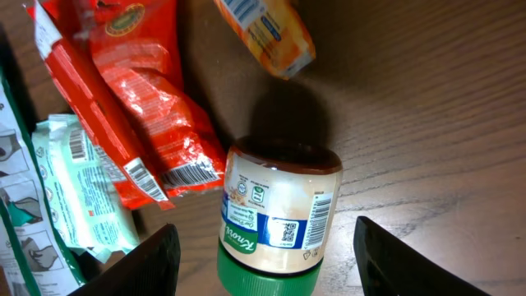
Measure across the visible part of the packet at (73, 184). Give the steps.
True size ≈ 12.9 cm
Edge pixels: (39, 123), (110, 251)
Apparent size = √((110 - 39)² + (251 - 123)²) = 146 px
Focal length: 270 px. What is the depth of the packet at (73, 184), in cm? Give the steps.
Depth = focal length × true size / apparent size = 270 × 12.9 / 146 = 23.9 cm
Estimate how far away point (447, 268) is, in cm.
17.9
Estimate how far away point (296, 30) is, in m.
0.124
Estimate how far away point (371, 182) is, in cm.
18.0
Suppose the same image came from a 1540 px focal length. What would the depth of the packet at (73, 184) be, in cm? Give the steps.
Depth = focal length × true size / apparent size = 1540 × 12.9 / 146 = 136.1 cm
